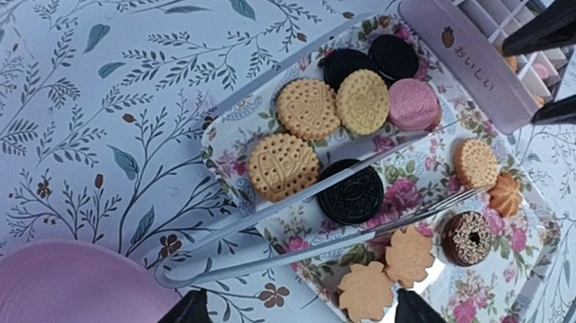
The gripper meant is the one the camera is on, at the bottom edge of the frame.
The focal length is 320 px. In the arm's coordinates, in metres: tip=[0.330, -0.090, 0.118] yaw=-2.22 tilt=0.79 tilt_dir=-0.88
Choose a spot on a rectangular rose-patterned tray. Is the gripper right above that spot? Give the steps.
Rectangular rose-patterned tray: pixel (482, 299)
Spot straight below the gripper: (263, 277)
Offset right in the image ≈ 0.182 m
Offset up in the image ≈ -0.035 m
Image right, in the arm's axes = (cos(yaw), sin(yaw)) = (cos(-2.22), sin(-2.22)) = (-0.605, -0.797)
Image up, in the arm's axes = (-sin(yaw), cos(yaw)) = (0.797, -0.605)
Move = offset right × image right + offset up × image up = 0.182 × (-0.605, -0.797) + (-0.035) × (0.797, -0.605) = (-0.138, -0.124) m
Goal = tip + move = (0.330, -0.090) + (-0.138, -0.124) = (0.192, -0.214) m
Distance to move = √((-0.138)² + (-0.124)²) = 0.186 m
Lined up (within 0.02 m)? 0.186 ≥ 0.02, so no
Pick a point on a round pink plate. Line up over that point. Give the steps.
Round pink plate: pixel (79, 304)
Spot straight below the gripper: (263, 277)
Offset right in the image ≈ -0.124 m
Offset up in the image ≈ -0.028 m
Image right, in the arm's axes = (cos(yaw), sin(yaw)) = (cos(-2.22), sin(-2.22)) = (-0.605, -0.797)
Image up, in the arm's axes = (-sin(yaw), cos(yaw)) = (0.797, -0.605)
Move = offset right × image right + offset up × image up = -0.124 × (-0.605, -0.797) + (-0.028) × (0.797, -0.605) = (0.053, 0.116) m
Goal = tip + move = (0.330, -0.090) + (0.053, 0.116) = (0.383, 0.026) m
Distance to move = √(0.053² + 0.116²) = 0.128 m
Lined up to begin with (within 0.02 m)? 0.128 ≥ 0.02, so no
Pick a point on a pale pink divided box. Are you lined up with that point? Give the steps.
Pale pink divided box: pixel (466, 20)
Spot straight below the gripper: (263, 277)
Offset right in the image ≈ 0.163 m
Offset up in the image ≈ 0.199 m
Image right, in the arm's axes = (cos(yaw), sin(yaw)) = (cos(-2.22), sin(-2.22)) = (-0.605, -0.797)
Image up, in the arm's axes = (-sin(yaw), cos(yaw)) = (0.797, -0.605)
Move = offset right × image right + offset up × image up = 0.163 × (-0.605, -0.797) + 0.199 × (0.797, -0.605) = (0.060, -0.250) m
Goal = tip + move = (0.330, -0.090) + (0.060, -0.250) = (0.390, -0.340) m
Distance to move = √(0.060² + (-0.250)²) = 0.257 m
Lined up (within 0.02 m)? 0.257 ≥ 0.02, so no
